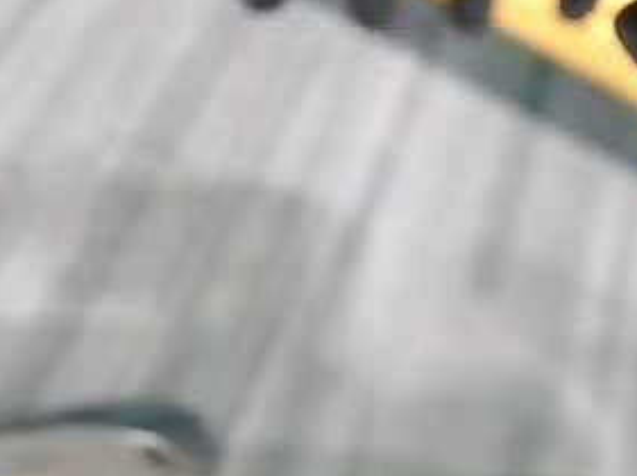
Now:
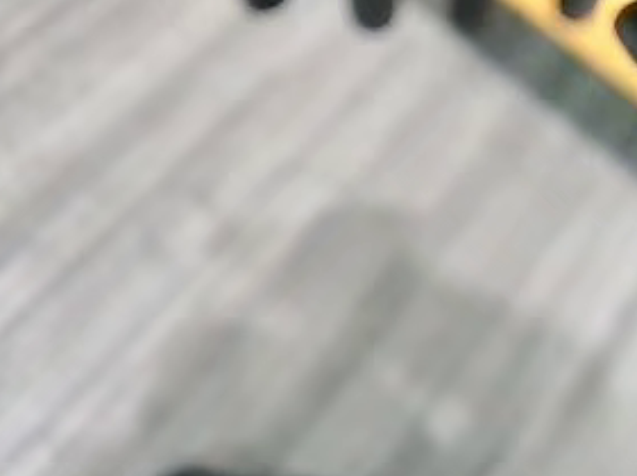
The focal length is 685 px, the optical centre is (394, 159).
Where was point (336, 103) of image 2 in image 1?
out of view
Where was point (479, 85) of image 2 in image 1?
out of view
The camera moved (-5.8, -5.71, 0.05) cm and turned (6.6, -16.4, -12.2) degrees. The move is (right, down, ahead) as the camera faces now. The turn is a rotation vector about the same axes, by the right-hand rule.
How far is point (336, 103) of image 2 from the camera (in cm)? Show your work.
In image 1: out of view, so can't triangulate
Estimated depth ≈ 58.5 cm
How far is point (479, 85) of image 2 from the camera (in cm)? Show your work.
In image 1: out of view, so can't triangulate
Estimated depth ≈ 61.0 cm
